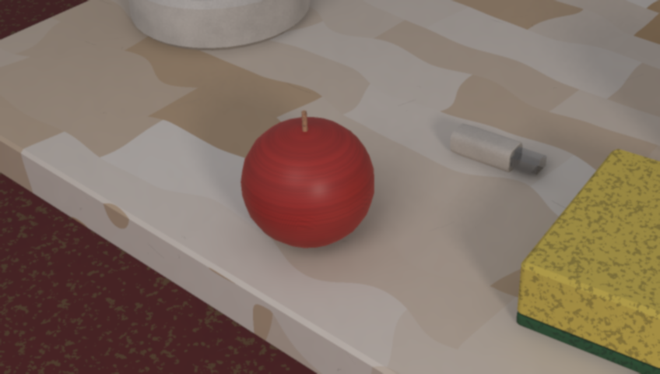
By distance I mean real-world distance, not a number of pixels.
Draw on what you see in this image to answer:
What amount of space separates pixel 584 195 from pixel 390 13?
27.0 cm

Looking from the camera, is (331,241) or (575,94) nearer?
(331,241)

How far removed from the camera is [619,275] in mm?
463

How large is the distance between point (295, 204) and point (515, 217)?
12.0cm

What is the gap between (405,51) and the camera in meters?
0.698

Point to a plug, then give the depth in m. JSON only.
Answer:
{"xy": [496, 150], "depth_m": 0.582}

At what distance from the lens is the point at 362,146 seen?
526 millimetres

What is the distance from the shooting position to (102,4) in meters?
0.766

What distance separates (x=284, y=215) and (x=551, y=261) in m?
0.122

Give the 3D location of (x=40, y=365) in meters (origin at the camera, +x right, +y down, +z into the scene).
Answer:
(-0.412, 0.254, 1.578)

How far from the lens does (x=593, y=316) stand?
46.4 cm

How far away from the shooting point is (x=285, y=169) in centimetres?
50.5

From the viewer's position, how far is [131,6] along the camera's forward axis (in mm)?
726

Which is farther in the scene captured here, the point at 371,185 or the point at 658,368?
the point at 371,185

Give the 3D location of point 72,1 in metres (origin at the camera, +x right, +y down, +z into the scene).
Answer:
(-0.585, -0.420, 2.521)

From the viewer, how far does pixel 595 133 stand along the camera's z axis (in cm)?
61.5

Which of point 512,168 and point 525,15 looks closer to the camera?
point 512,168

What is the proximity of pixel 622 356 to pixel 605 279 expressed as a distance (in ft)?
0.112
